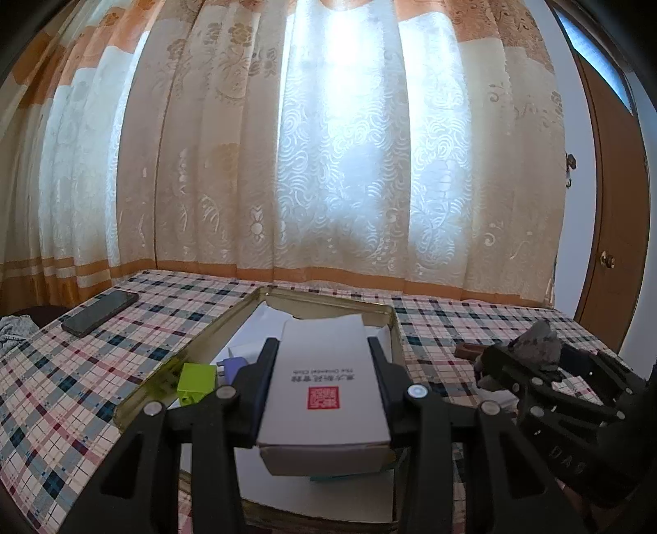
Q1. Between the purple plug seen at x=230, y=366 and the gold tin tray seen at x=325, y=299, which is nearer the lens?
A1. It's the purple plug.

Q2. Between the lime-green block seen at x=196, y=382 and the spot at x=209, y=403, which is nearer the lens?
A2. It's the spot at x=209, y=403.

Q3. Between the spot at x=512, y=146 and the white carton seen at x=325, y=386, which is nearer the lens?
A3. It's the white carton seen at x=325, y=386.

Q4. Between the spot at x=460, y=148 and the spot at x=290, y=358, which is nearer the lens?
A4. It's the spot at x=290, y=358.

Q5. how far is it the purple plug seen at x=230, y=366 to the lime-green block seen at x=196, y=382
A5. That's roughly 3 centimeters.

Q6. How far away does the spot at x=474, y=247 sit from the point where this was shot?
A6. Depth: 48 centimeters.

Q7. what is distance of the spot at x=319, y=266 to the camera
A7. Looks like 54 centimeters.

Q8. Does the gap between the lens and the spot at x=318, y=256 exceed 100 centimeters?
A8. No

